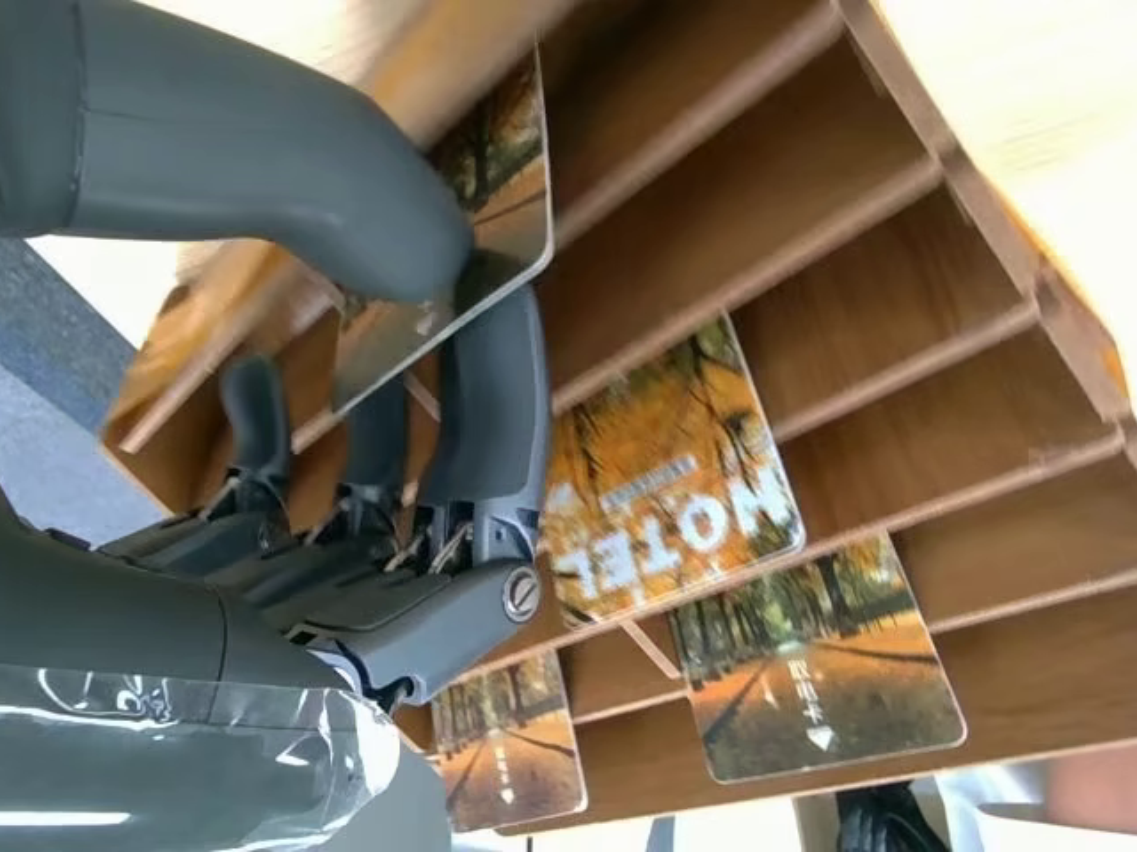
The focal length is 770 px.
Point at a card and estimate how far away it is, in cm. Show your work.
Position in the image: (805, 648)
Endpoints: (695, 719), (929, 635)
Apparent size = sqrt((929 - 695)^2 + (719 - 635)^2) = 249 px
Actual size ≈ 4.7 cm
Depth = focal length * actual size / apparent size = 770 * 4.7 / 249 = 14.5 cm
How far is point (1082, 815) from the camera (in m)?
0.32
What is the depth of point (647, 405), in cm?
13.5
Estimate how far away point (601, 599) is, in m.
0.13
